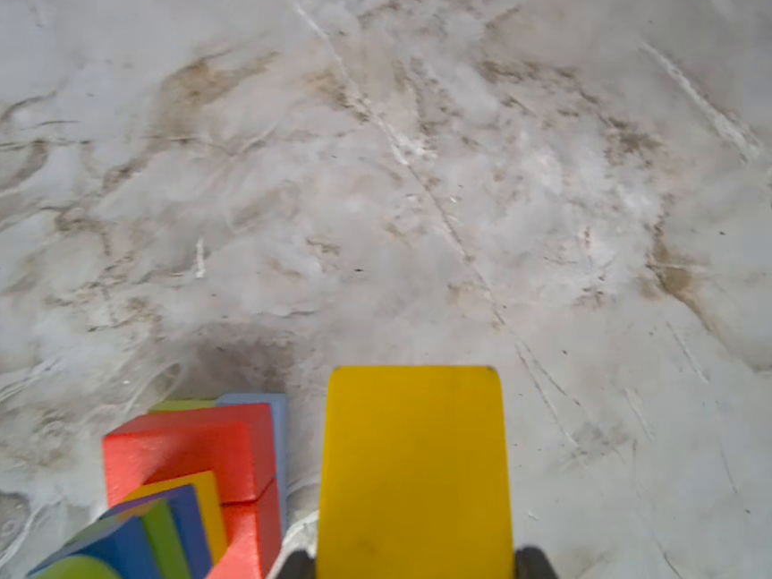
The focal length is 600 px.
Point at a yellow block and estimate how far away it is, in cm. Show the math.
Location: (413, 553)
Edge pixels: (319, 522), (511, 522)
Apparent span = 511 - 319 = 192 px
Real span ≈ 2.8 cm
Distance from the camera = focal length · real span / apparent span = 600 · 2.8 / 192 = 8.8 cm
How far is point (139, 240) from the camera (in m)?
0.282
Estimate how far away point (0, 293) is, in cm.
28.5
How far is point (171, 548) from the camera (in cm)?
19.3
